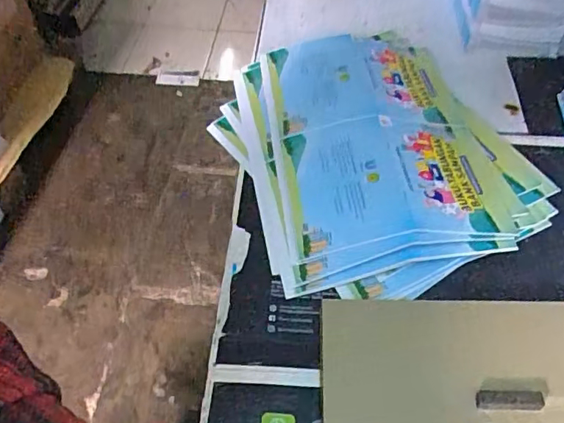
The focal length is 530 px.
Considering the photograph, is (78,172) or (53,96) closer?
(78,172)

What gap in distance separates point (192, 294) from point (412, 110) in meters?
0.96

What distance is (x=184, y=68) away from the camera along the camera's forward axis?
2.22 m

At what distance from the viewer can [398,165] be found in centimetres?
52.4

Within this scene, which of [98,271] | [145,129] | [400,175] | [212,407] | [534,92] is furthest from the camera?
[145,129]

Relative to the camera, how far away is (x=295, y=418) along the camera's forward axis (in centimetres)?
40.5

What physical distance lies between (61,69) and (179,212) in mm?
679

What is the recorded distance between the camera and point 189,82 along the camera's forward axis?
2.10 metres

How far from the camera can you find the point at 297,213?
505mm

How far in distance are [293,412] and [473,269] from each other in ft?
0.69

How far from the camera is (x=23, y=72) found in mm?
1687

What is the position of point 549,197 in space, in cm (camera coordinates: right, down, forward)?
(27.7, -1.4, 53.8)

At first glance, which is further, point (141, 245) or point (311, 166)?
point (141, 245)

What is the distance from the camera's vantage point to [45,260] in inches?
58.12

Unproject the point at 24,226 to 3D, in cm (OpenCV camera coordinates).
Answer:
(-74.5, 4.5, 156.1)

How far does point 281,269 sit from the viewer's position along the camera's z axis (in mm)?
484

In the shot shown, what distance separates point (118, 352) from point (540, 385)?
44.27 inches

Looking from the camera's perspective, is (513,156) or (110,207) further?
(110,207)

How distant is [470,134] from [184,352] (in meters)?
0.89

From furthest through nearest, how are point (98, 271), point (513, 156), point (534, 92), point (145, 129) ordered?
point (145, 129) > point (98, 271) > point (534, 92) > point (513, 156)

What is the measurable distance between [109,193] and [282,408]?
128.9cm

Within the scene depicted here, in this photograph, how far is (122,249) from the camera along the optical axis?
59.11 inches

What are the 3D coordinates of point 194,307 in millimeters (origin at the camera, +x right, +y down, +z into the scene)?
(-222, 245, 1350)
